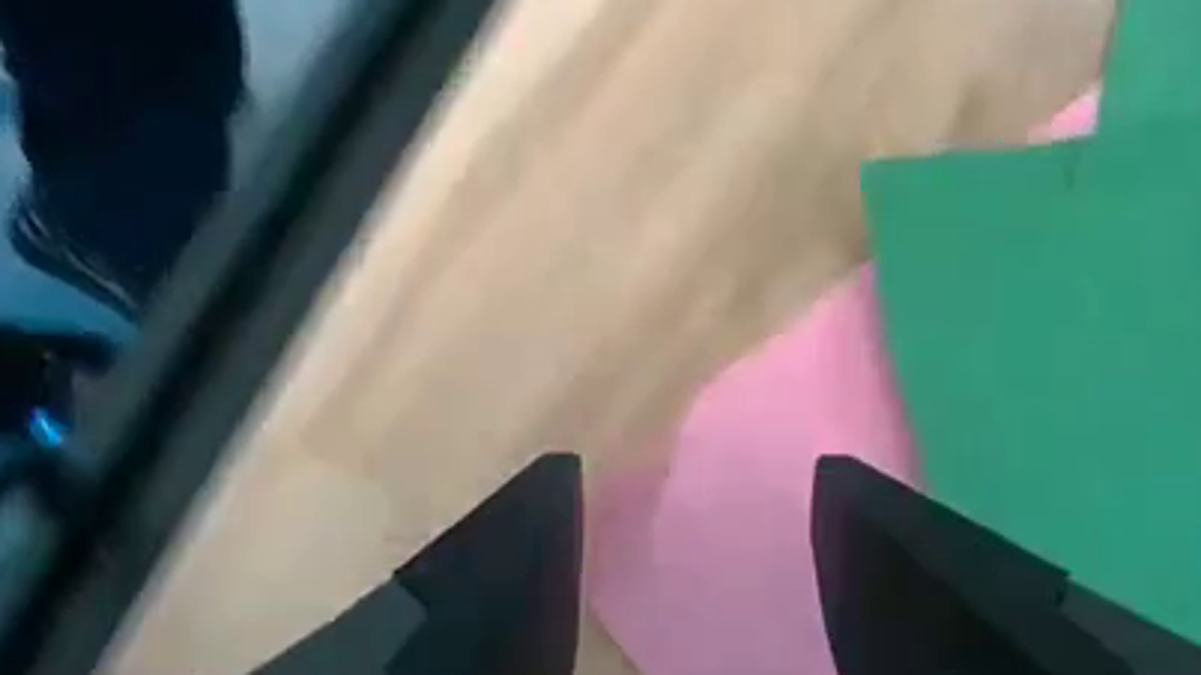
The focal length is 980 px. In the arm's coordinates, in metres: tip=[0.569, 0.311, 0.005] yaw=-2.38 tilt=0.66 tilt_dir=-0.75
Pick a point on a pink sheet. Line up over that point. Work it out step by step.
Pink sheet: pixel (757, 616)
Where the gripper would land: (708, 523)
Offset right in the picture ≈ 0.006 m
Offset up in the picture ≈ -0.011 m
Picture right, in the arm's axes = (cos(yaw), sin(yaw)) = (cos(-2.38), sin(-2.38)) = (-0.724, -0.690)
Picture up, in the arm's axes = (-sin(yaw), cos(yaw)) = (0.690, -0.724)
Move = offset right × picture right + offset up × picture up = 0.006 × (-0.724, -0.690) + (-0.011) × (0.690, -0.724) = (-0.012, 0.004) m
Goal = tip + move = (0.569, 0.311) + (-0.012, 0.004) = (0.557, 0.315) m
Distance to move = √((-0.012)² + 0.004²) = 0.013 m
Already lined up (within 0.02 m)? 0.013 < 0.02, so yes
